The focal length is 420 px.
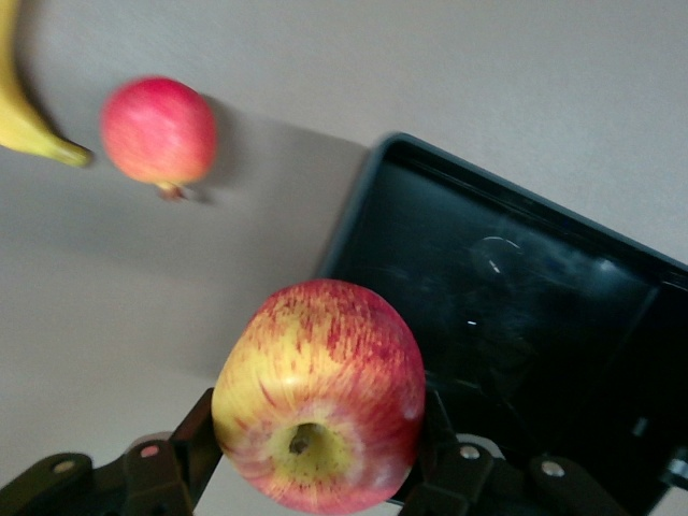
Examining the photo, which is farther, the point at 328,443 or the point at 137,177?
the point at 137,177

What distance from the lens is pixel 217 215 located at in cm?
36.7

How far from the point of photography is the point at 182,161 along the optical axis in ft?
0.946

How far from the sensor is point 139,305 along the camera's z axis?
0.388 m

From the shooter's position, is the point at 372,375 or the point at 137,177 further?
the point at 137,177

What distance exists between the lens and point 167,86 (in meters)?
0.282

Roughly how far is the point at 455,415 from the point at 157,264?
1.086 feet

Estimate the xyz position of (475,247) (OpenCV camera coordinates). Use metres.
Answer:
(0.118, -0.014, 0.385)

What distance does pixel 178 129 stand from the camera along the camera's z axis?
0.280m

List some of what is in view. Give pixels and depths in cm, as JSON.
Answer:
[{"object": "box", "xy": [538, 313], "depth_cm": 40.7}, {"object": "apple", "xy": [319, 392], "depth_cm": 11.9}]

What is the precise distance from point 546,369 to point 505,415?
6.6cm

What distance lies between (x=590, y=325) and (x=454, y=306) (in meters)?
0.141

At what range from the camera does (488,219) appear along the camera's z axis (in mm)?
377

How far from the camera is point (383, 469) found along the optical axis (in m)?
0.129

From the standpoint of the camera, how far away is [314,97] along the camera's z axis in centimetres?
34.2

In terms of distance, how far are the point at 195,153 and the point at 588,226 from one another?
28.7 centimetres

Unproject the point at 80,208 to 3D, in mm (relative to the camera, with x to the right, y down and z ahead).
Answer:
(-232, -47, 359)

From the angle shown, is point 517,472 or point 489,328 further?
point 489,328
